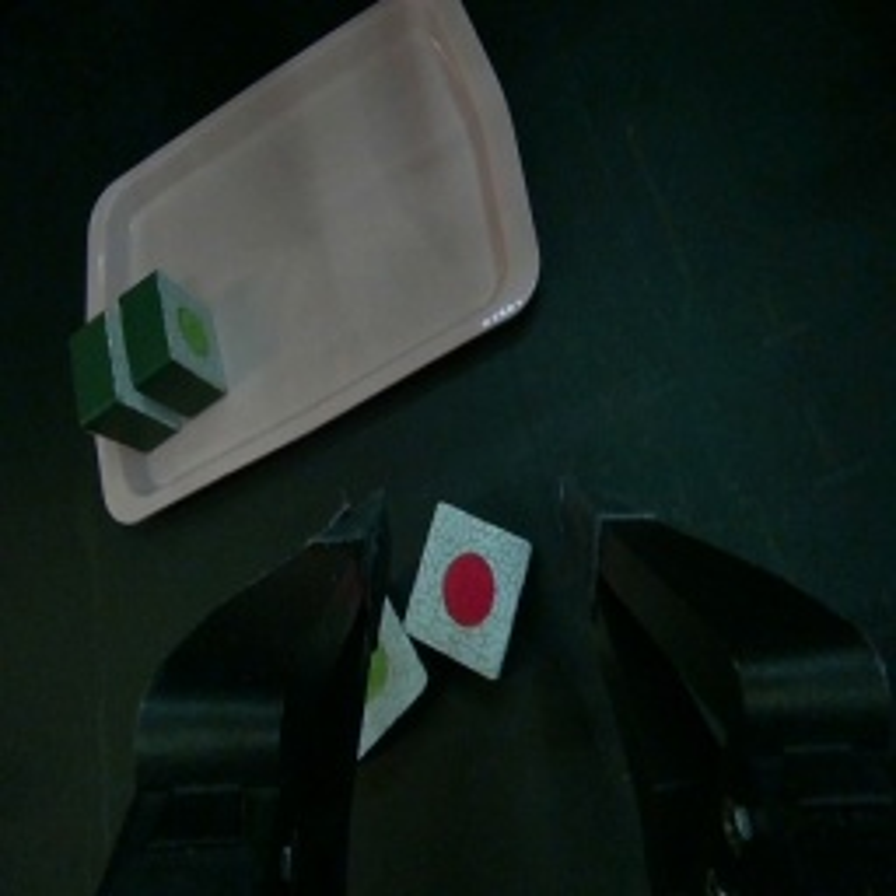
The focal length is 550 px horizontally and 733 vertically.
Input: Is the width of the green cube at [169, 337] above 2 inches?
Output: No
